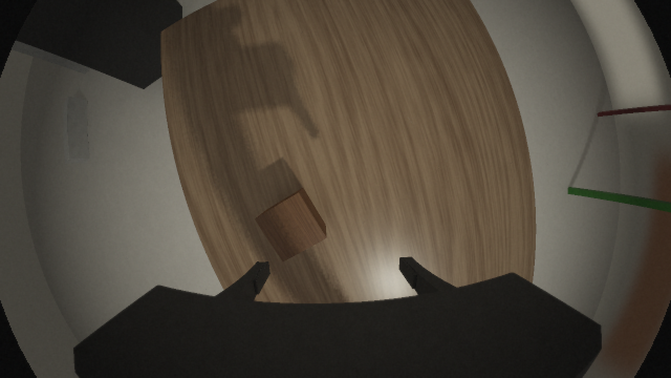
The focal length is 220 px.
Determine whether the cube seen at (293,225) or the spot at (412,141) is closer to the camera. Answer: The cube seen at (293,225)
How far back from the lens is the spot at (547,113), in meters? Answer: 1.063 meters
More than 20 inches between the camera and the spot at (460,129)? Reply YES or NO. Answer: NO
